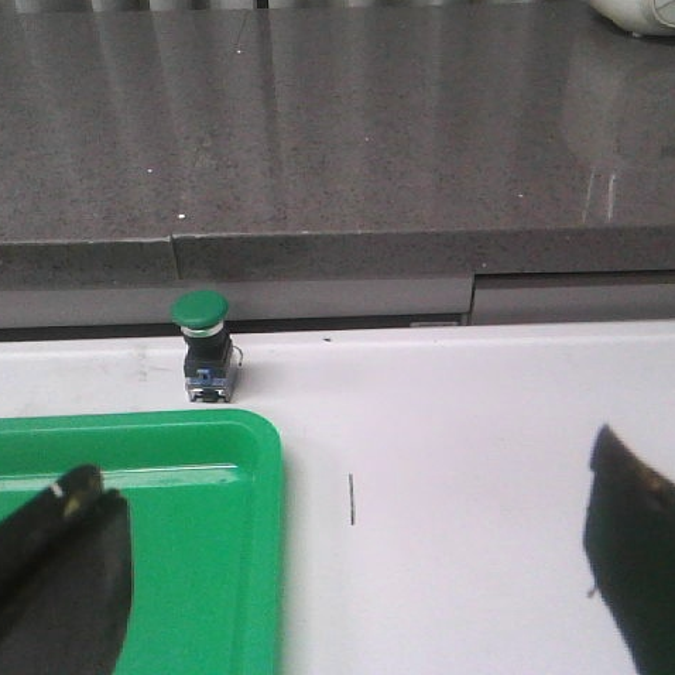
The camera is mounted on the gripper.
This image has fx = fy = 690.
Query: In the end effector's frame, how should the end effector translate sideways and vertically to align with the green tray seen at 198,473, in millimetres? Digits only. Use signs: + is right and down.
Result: (-95, 179)
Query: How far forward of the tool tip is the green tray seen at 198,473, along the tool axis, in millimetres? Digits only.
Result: 286
